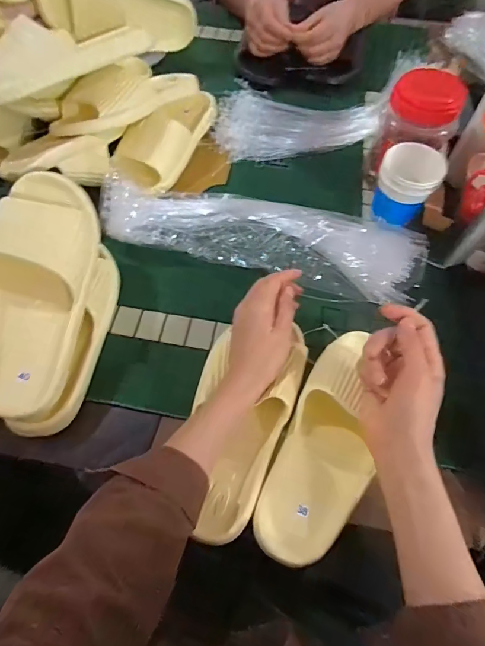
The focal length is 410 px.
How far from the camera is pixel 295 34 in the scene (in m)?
0.676

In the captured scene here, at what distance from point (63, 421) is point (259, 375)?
0.697 ft

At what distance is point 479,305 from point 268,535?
333 mm

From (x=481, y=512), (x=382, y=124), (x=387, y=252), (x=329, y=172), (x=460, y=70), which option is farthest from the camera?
(x=460, y=70)

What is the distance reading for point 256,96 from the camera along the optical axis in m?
0.685

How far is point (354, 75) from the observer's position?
771 mm

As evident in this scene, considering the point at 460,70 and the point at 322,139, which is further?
the point at 460,70

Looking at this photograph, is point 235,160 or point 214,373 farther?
point 235,160

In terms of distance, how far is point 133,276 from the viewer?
1.704 ft

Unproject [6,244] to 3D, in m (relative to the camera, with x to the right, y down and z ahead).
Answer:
(-0.234, -0.078, 0.395)

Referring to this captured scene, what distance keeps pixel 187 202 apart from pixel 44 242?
0.692ft

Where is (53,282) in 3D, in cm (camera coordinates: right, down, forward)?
(-19.6, -4.1, 41.1)

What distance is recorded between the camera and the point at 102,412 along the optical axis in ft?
1.442

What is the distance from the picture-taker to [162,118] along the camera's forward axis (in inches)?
24.94

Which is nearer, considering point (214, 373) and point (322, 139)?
point (214, 373)

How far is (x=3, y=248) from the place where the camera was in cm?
39.3

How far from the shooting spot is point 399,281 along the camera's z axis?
1.617ft

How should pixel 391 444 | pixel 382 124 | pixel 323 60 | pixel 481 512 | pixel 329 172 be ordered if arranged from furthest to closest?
pixel 323 60
pixel 329 172
pixel 382 124
pixel 481 512
pixel 391 444

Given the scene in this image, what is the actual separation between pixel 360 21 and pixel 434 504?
30.49 inches

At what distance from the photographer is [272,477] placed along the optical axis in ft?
1.317

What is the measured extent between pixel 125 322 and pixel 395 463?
0.333 metres

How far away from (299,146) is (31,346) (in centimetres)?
49.3

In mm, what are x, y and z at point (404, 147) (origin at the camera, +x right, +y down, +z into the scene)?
(200, -217, 514)
